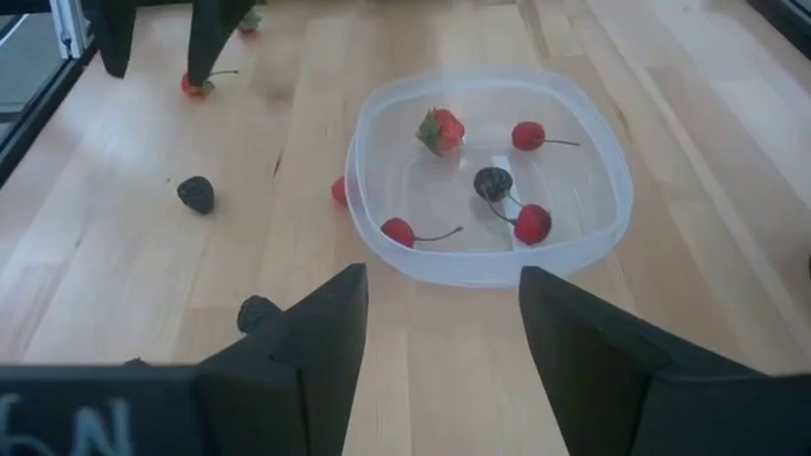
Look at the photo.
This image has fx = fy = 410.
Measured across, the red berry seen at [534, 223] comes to 0.021 m.
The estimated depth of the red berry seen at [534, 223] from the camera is 0.264 m.
